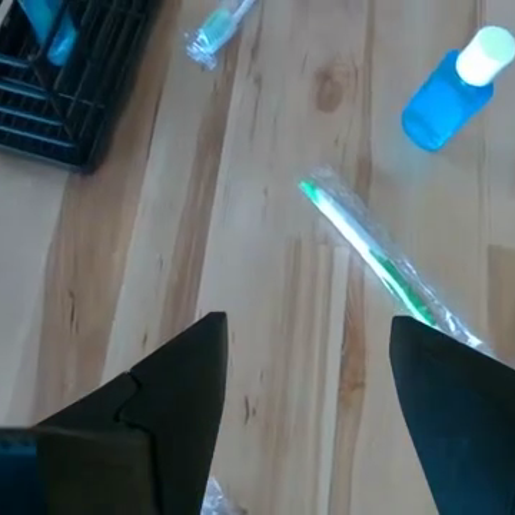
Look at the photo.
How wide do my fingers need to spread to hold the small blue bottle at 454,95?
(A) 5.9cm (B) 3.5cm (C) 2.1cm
B

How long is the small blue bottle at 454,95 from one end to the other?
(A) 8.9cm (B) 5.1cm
A

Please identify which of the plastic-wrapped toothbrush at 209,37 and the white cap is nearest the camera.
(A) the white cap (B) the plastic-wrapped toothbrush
A

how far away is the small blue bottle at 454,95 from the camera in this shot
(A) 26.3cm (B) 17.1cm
A

